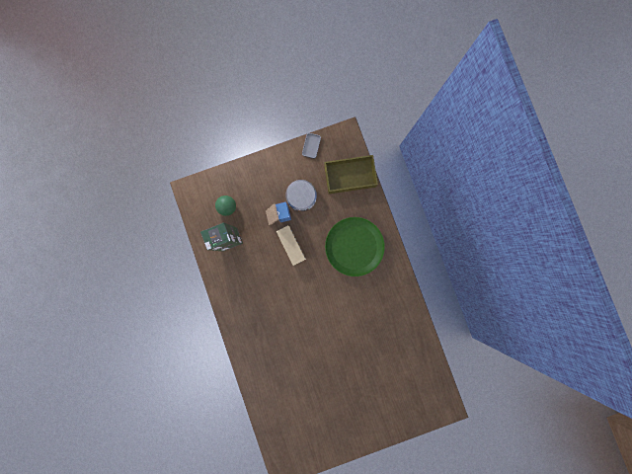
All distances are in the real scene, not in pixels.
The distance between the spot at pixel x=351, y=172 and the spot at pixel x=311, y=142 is 14.2 centimetres.
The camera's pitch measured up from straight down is 4 deg.
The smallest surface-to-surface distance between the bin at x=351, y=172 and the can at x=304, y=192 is 3.4 centimetres.
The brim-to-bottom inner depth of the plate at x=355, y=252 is 1.6 centimetres.
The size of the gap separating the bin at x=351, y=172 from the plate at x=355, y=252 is 7.7 centimetres.
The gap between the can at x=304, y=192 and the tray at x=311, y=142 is 7.2 centimetres.
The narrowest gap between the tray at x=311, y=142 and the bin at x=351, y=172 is 3.3 centimetres.
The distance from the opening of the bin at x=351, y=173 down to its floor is 3.3 centimetres.
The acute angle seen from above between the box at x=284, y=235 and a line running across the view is 63 deg.
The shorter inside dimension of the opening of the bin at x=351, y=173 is 7.7 centimetres.
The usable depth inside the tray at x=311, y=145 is 0.8 centimetres.
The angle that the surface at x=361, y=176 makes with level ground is 0 deg.
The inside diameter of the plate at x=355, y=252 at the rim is 16.2 centimetres.
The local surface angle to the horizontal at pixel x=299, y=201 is 1 deg.
